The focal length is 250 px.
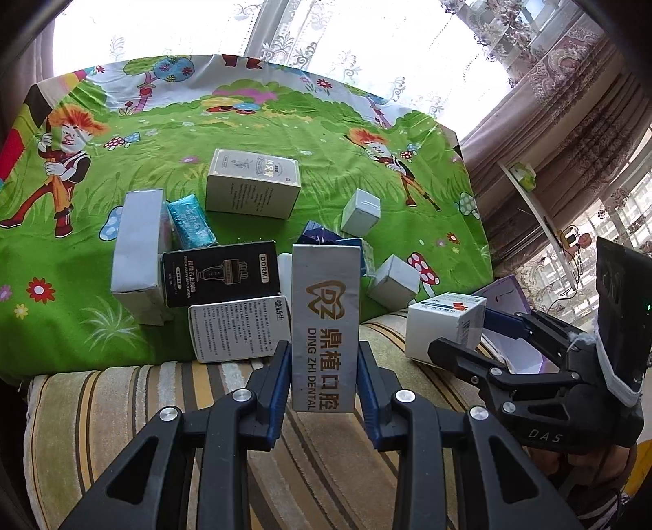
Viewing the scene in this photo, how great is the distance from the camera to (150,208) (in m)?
0.148

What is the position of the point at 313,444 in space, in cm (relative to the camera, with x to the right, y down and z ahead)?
(-0.4, 8.6, 11.3)

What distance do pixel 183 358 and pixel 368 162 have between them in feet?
1.432

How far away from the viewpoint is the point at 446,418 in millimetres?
67

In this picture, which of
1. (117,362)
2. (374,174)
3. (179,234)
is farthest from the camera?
(374,174)

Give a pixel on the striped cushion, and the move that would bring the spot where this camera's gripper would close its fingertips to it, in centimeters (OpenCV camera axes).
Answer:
(326, 449), offset (0.3, 5.4, -1.9)

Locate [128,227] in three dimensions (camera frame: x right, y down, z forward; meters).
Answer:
(-0.135, -0.038, 0.136)

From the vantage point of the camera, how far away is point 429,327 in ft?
0.496

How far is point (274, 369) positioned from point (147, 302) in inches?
4.24

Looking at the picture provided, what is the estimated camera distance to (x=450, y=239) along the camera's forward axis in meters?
0.417

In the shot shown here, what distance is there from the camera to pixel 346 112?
522 mm

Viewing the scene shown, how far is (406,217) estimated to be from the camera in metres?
0.381

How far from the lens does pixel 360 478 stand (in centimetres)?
10.0

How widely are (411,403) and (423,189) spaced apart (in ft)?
1.653

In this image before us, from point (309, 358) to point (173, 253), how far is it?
120 millimetres

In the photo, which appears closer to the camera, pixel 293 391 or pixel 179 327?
pixel 293 391

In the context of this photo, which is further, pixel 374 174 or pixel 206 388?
pixel 374 174

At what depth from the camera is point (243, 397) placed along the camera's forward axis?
2.91 inches
